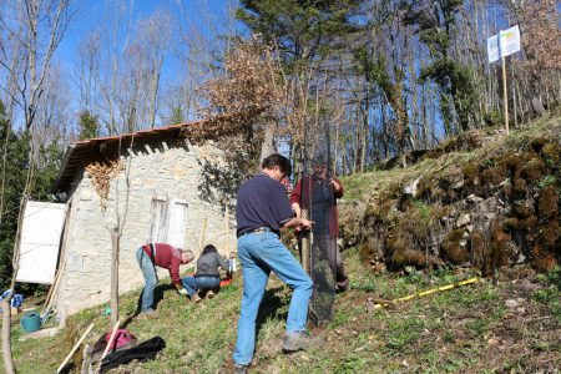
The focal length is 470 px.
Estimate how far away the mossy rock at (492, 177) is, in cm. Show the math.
Edge pixels: (480, 177), (504, 177)
Actual span ≈ 27.9 cm
Span in pixels = 504 - 480 = 24 px
Distance = focal length · actual span / span in pixels = 470 · 27.9 / 24 = 546.4 cm
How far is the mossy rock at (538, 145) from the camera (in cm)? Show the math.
Edge pixels: (546, 138), (534, 152)
Actual span ≈ 19.5 cm
Span in pixels = √((546 - 534)² + (152 - 138)²) = 18 px
Distance = focal length · actual span / span in pixels = 470 · 19.5 / 18 = 509.2 cm
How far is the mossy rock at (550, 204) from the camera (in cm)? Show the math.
Edge pixels: (548, 185), (548, 218)
Actual span ≈ 32.1 cm
Span in pixels = 218 - 185 = 33 px
Distance = focal length · actual span / span in pixels = 470 · 32.1 / 33 = 457.2 cm
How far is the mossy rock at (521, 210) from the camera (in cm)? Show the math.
Edge pixels: (511, 210), (533, 210)
Actual span ≈ 23.1 cm
Span in pixels = 533 - 511 = 22 px
Distance = focal length · actual span / span in pixels = 470 · 23.1 / 22 = 493.5 cm
